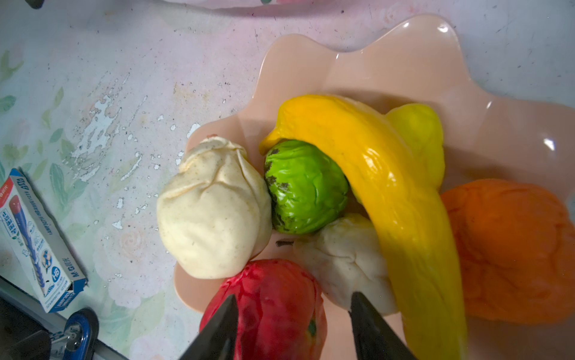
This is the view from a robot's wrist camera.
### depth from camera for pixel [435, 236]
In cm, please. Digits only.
8.7

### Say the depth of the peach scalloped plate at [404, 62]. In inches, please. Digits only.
5.6

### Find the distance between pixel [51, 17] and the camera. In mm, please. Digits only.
312

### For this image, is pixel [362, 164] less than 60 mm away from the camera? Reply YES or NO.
NO

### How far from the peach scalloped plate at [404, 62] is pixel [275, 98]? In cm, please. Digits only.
9.6

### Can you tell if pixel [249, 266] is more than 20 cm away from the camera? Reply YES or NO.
NO

